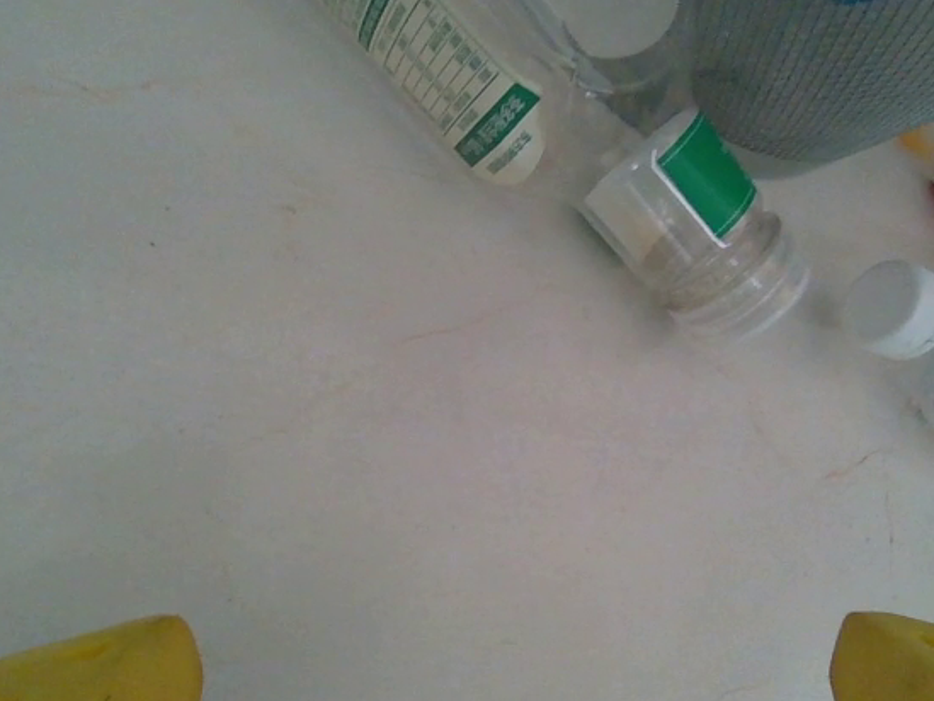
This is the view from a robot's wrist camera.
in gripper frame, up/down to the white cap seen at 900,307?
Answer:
Up 5 millimetres.
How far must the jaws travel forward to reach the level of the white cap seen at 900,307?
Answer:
~141 millimetres.
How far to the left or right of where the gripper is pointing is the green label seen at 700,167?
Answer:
Right 47 millimetres.
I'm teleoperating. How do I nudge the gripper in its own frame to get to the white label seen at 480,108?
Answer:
Left 8 millimetres, up 66 millimetres, forward 102 millimetres.
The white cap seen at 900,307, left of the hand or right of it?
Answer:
Right.
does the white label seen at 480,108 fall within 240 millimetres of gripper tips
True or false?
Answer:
True.
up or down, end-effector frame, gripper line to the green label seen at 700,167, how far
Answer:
Up 52 millimetres.
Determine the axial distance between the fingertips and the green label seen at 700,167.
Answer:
~107 millimetres.
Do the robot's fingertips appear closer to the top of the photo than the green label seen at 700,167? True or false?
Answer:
False.
